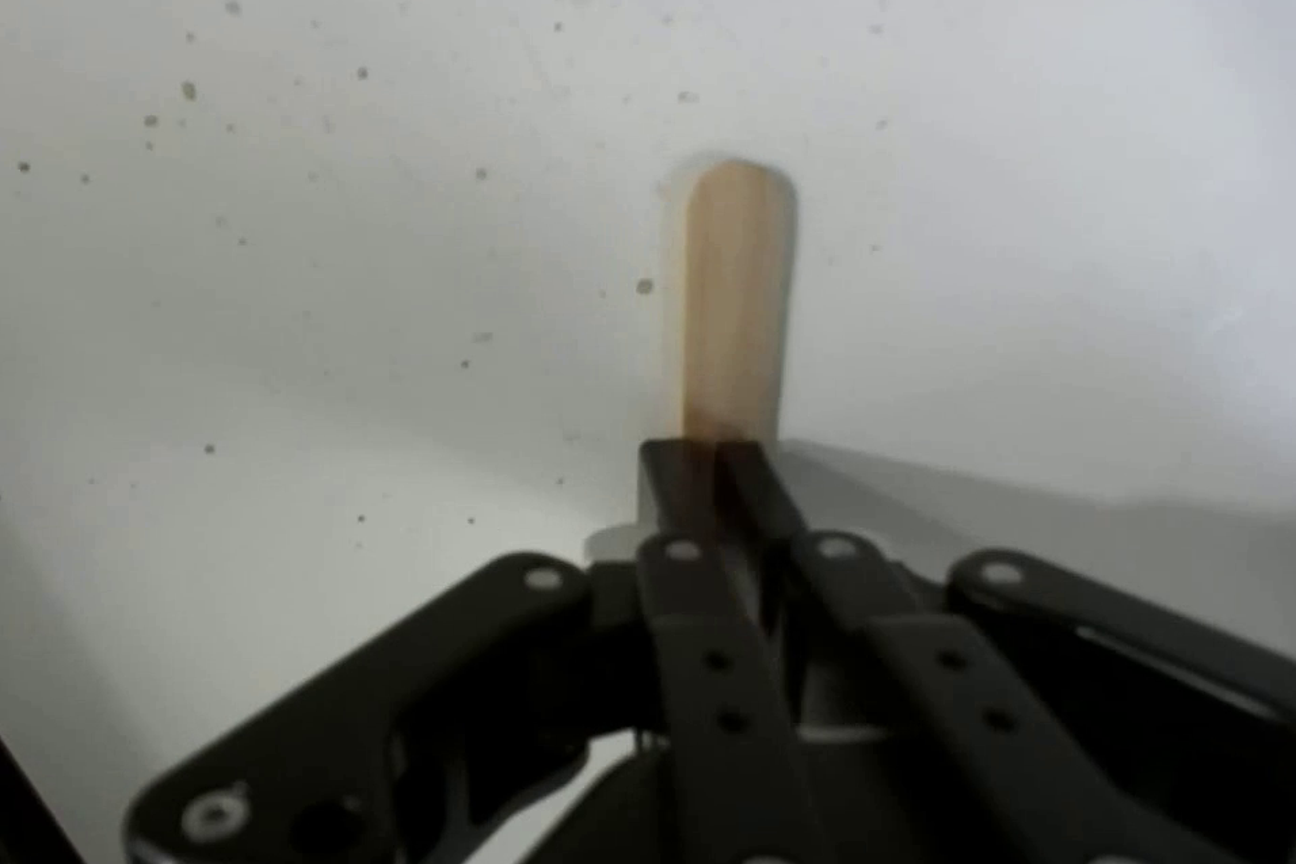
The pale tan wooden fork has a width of 0.7 inches.
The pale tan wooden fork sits 6.2 inches from the camera.
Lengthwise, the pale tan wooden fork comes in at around 1.8 inches.
